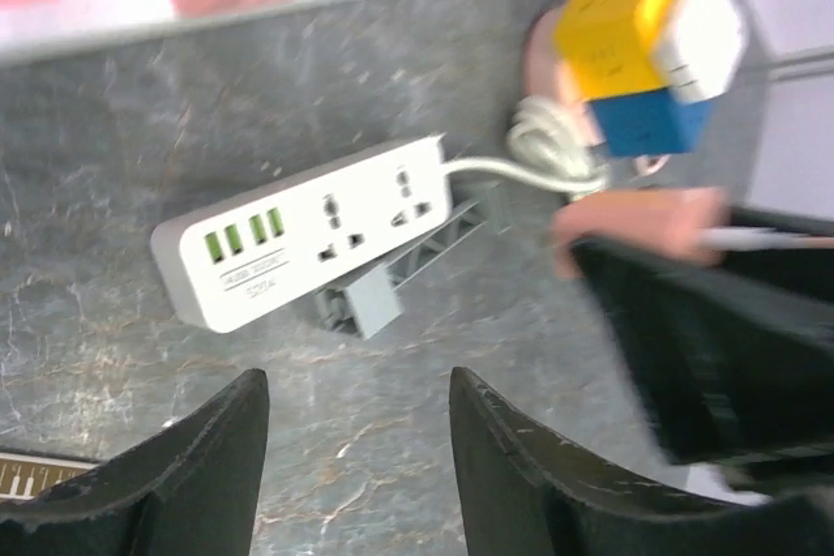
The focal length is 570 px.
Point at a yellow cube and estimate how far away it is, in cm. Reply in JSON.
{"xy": [610, 26], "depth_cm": 33.8}
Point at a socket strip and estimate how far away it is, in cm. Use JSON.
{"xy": [249, 252], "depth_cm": 24.4}
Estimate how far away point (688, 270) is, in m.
0.17
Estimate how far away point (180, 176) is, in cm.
25.1
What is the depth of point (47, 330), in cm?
22.4
